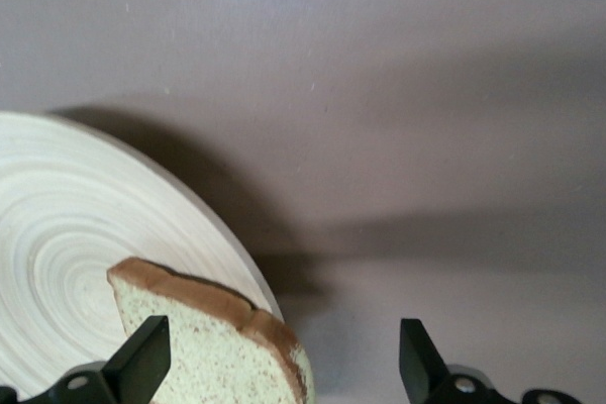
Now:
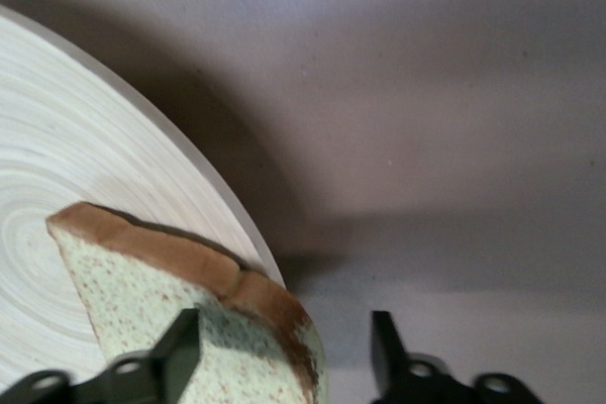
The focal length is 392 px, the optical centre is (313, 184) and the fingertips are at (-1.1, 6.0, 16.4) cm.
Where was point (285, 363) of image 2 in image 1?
[283, 377]
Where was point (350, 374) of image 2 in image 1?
[338, 398]
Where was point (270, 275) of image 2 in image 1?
[273, 313]
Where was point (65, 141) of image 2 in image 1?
[127, 214]
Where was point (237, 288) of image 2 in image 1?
[249, 322]
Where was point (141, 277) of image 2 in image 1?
[179, 314]
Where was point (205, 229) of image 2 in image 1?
[226, 279]
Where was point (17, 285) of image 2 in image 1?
[70, 322]
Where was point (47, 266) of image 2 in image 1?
[97, 307]
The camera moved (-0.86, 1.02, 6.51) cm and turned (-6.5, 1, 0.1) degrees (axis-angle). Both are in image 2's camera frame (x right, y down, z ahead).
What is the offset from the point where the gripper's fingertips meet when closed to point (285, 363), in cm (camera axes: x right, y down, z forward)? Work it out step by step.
Same point in image 1: (283, 377)
Lens distortion: small
Without the rotation = (283, 377) rotated by (6.5, -1, -0.1) degrees = (278, 325)
Parallax in y = 325 - 363 = -38 px
Pixels from centre = 325 - 184 = 141 px
Depth = (focal length × move down - pixels from centre × move ahead) / parallax = (392 × 1.02 - 141 × 6.51) / (-38) = (399.84 - 917.91) / (-38) = -518.07 / (-38) = 13.6 cm
Right of the camera = (x - centre x) × depth / focal length = (285 - 313) × 13.6 / 392 = -1.0 cm
Down from the camera = (y - centre y) × depth / focal length = (363 - 184) × 13.6 / 392 = 6.2 cm
From the fingertips = (right, down, depth) - fingertips = (-1.0, 6.2, 13.6) - (-1.1, 6.0, 16.4) = (0.1, 0.2, -2.8) cm
Would the fingertips close on that exact spot? maybe
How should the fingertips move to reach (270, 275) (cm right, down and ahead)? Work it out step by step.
Same point in image 1: (273, 313)
Lens distortion: small
Without the rotation = (273, 313) rotated by (6.5, -1, -0.1) degrees = (268, 266)
Parallax in y = 266 - 275 = -9 px, too small to triangulate
Estimated depth ≈ 15.3 cm
Right of the camera = (x - centre x) × depth / focal length = (270 - 313) × 15.3 / 392 = -1.7 cm
Down from the camera = (y - centre y) × depth / focal length = (275 - 184) × 15.3 / 392 = 3.6 cm
From the fingertips = (right, down, depth) - fingertips = (-1.7, 3.6, 15.3) - (-1.1, 6.0, 16.4) = (-0.6, -2.4, -1.1) cm
Would the fingertips close on that exact spot? no
